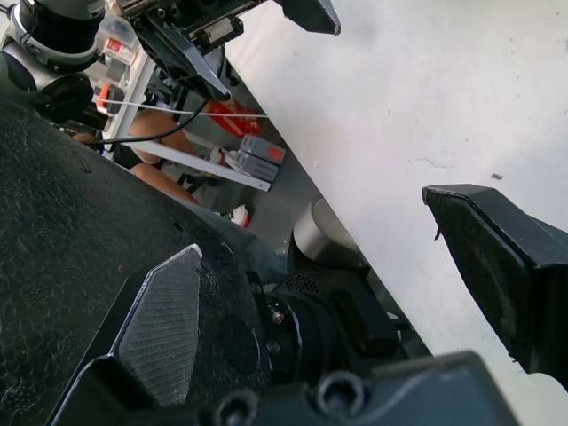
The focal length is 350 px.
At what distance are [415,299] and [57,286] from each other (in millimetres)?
177

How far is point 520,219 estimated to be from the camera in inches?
2.72

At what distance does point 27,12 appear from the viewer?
26.8 centimetres

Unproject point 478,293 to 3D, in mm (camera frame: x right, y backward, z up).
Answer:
(45, -80, -19)

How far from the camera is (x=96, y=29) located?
293 millimetres

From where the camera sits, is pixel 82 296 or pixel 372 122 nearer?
pixel 82 296

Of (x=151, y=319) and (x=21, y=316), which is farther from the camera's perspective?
(x=21, y=316)

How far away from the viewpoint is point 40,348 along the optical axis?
127 mm

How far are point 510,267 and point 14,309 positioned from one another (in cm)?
16.0

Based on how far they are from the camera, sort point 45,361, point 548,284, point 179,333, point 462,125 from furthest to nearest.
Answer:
point 462,125
point 45,361
point 179,333
point 548,284

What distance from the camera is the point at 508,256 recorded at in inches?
2.57

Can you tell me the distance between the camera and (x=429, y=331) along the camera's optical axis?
0.184 m

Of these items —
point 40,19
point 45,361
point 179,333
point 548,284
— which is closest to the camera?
point 548,284

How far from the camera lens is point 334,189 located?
0.858 feet

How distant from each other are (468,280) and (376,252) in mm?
135

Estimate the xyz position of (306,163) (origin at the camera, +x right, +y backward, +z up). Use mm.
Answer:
(18, -292, 39)

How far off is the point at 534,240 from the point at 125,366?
0.264ft

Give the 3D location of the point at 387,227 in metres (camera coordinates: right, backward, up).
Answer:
(0.064, -0.218, -0.011)

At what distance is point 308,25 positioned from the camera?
240mm

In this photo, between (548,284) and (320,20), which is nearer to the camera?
(548,284)

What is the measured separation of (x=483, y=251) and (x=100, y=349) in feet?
0.263

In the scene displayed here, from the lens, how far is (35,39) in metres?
0.281
